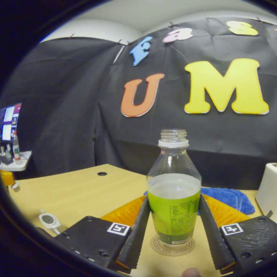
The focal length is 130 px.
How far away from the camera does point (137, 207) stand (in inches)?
4.18

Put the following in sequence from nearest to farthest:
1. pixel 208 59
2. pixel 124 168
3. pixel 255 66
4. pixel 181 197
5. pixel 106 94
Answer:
pixel 181 197
pixel 255 66
pixel 208 59
pixel 124 168
pixel 106 94

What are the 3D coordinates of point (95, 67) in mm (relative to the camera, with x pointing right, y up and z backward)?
(-503, 780, -1004)

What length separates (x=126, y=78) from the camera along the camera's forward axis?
877mm

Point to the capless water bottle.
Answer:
(173, 200)

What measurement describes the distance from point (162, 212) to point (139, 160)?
0.579 metres

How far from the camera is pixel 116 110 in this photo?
0.859 meters

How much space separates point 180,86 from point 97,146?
0.820 m

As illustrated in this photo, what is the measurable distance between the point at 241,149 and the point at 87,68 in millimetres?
1379

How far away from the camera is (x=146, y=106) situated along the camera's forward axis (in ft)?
2.180

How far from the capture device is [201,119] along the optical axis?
1.456 ft

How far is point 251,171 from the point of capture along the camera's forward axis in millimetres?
292

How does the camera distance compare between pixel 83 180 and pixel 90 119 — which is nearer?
pixel 83 180

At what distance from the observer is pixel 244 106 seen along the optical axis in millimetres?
311

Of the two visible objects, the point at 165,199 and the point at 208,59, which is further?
the point at 208,59

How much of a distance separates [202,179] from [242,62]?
25.32 inches

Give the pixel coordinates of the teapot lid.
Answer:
(15, 187)

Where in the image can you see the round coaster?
(173,249)

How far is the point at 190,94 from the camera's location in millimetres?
485

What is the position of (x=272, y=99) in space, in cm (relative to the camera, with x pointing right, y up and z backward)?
(46.1, 18.0, -21.7)
